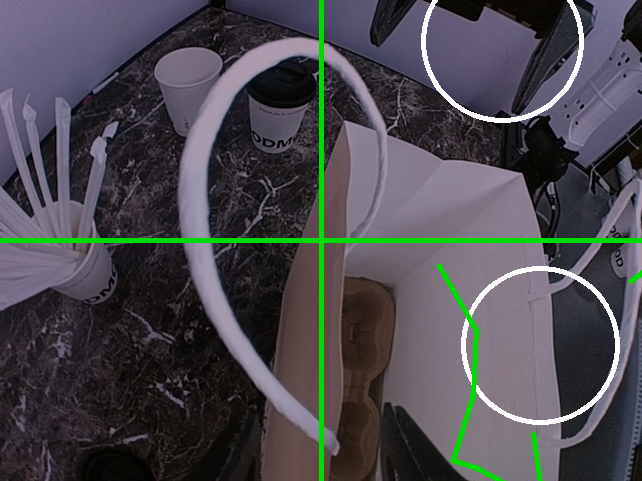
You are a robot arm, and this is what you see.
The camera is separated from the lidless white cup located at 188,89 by 15 inches.
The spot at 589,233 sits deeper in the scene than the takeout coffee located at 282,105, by 7 inches.
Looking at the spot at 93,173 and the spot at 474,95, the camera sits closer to the spot at 93,173.
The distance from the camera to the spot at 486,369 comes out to 7 inches.
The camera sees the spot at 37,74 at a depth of 14 inches.
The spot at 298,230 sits 17 inches from the camera.
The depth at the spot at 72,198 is 15 inches.
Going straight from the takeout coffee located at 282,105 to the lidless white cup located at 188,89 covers 5 inches.
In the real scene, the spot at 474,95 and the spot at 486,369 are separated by 27 inches, point to point.
